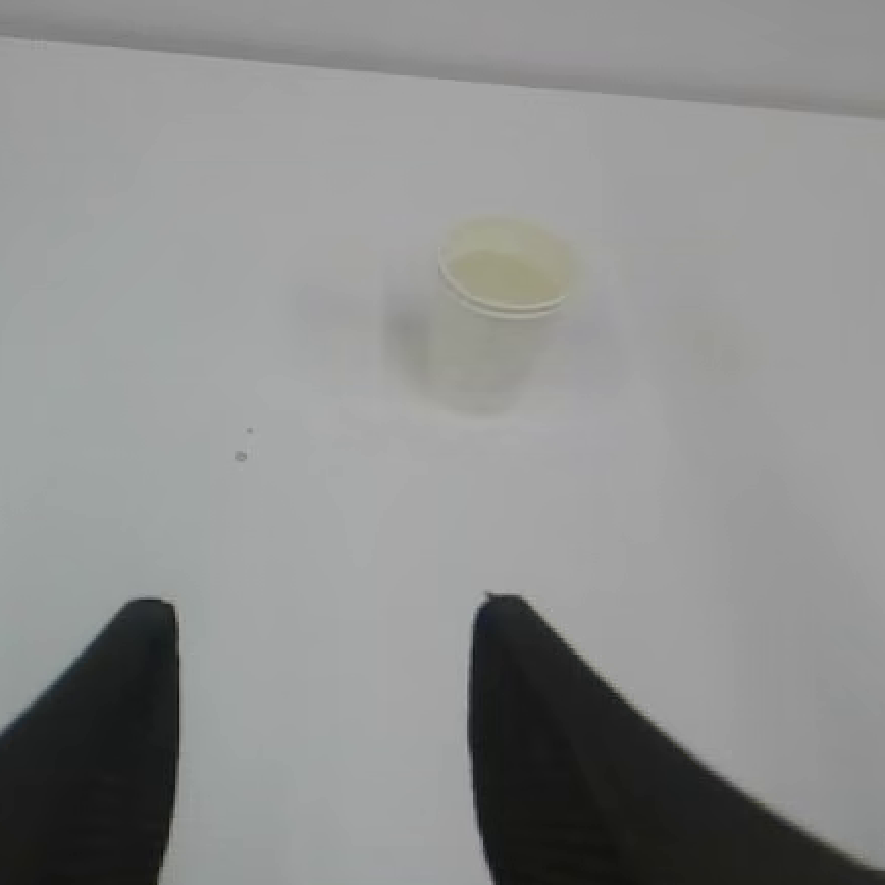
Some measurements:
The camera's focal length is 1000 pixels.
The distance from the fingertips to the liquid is 419 mm.
